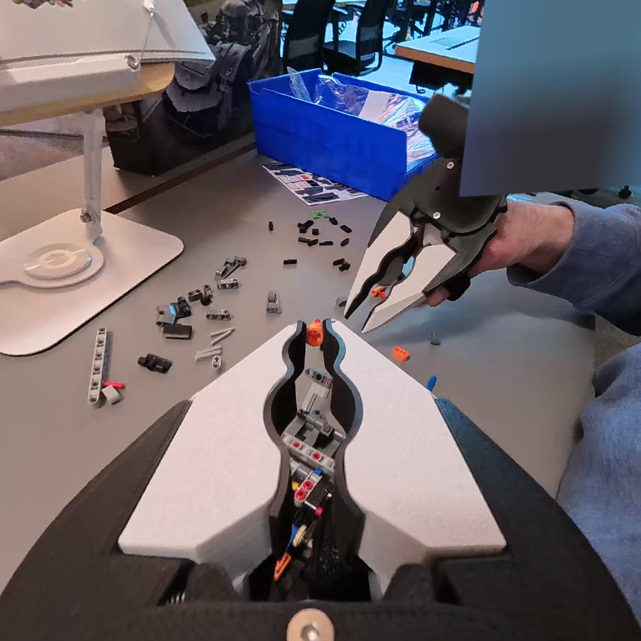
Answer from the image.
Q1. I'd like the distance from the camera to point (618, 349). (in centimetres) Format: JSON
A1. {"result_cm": 44.1}

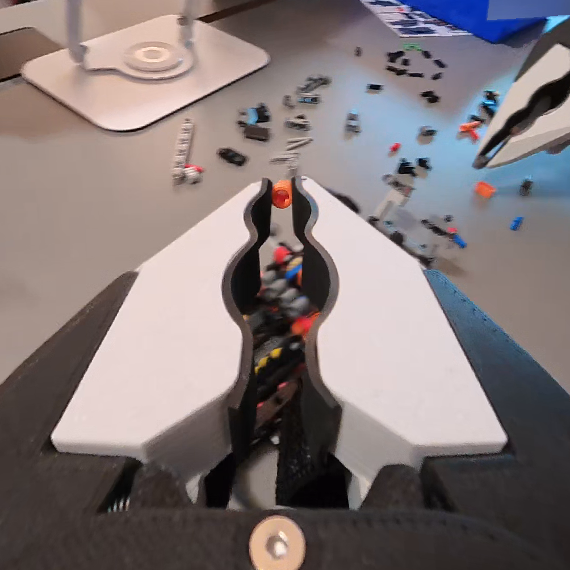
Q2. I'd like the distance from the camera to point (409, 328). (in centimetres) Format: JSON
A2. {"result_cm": 8.3}

